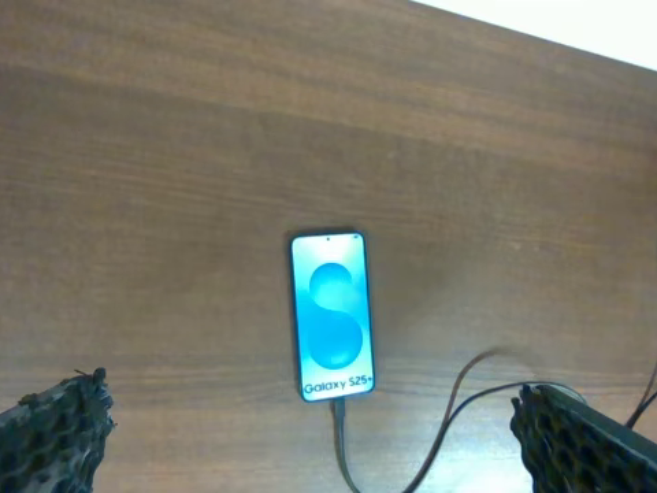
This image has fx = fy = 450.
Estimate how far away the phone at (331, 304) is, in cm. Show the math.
Actual size: about 15.6 cm
Endpoints: (326, 235), (338, 396)
Apparent size = sqrt((338 - 326)^2 + (396 - 235)^2) = 161 px
Depth = focal length * actual size / apparent size = 450 * 15.6 / 161 = 43.6 cm
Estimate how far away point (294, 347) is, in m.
0.427
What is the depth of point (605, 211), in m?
0.548
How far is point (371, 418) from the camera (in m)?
0.448
